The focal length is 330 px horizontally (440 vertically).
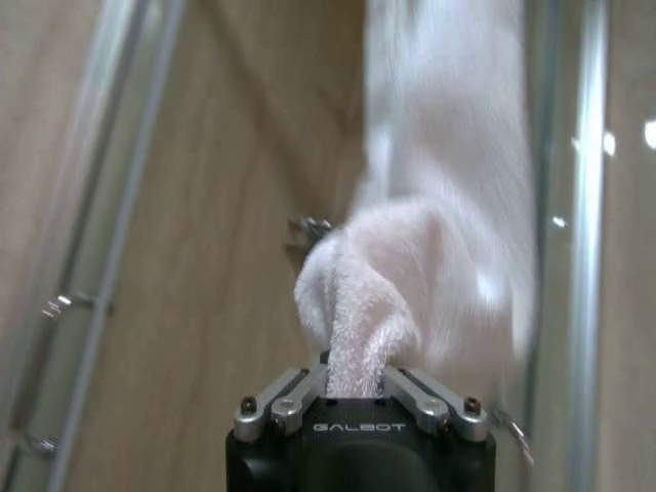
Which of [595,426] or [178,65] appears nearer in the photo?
[595,426]

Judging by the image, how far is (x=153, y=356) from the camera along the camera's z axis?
75.6 cm

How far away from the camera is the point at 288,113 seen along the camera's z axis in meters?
1.08

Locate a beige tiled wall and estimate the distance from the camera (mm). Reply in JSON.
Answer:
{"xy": [226, 257], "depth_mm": 900}

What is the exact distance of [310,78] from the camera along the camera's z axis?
114.9cm

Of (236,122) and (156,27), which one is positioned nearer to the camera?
(156,27)

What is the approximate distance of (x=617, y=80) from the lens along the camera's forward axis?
0.70 m

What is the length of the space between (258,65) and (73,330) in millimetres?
710

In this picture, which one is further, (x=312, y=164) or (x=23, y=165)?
(x=312, y=164)

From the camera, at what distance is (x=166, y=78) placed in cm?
81.6

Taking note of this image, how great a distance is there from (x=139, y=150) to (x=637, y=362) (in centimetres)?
105.0

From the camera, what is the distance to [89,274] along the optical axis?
2.224 feet

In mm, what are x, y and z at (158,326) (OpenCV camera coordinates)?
(-400, 134, 767)

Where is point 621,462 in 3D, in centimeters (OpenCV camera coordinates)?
(49.5, 27.3, 56.2)

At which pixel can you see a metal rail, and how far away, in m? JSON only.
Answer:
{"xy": [589, 236], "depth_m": 0.647}

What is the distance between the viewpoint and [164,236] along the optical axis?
31.30 inches

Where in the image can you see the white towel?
(441, 204)

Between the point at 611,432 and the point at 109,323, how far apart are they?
970 mm

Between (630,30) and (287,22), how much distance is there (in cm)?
89.2

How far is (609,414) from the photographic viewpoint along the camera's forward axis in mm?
586
